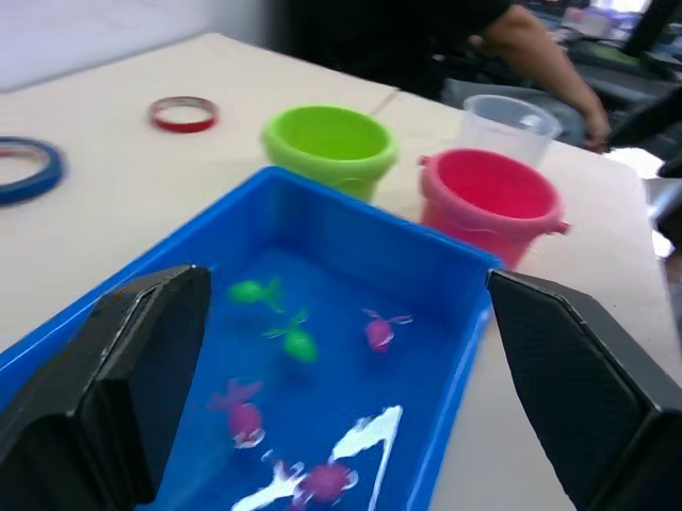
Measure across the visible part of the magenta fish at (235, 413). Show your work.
Physical size: about 4.1 cm
Opposite edges: (233, 379), (238, 447)
Apparent size = sqrt((238 - 233)^2 + (447 - 379)^2) = 68 px
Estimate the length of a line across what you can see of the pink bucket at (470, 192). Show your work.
Physical size: about 10.8 cm
Opposite edges: (423, 168), (549, 233)
Apparent size = sqrt((549 - 423)^2 + (233 - 168)^2) = 142 px
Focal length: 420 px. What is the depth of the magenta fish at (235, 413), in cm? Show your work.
Depth = focal length * physical size / apparent size = 420 * 4.1 / 68 = 25.3 cm
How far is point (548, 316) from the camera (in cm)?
7.6
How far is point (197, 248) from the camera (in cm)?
26.9
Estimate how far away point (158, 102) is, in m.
0.58
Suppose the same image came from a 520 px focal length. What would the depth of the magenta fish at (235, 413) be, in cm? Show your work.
Depth = focal length * physical size / apparent size = 520 * 4.1 / 68 = 31.4 cm
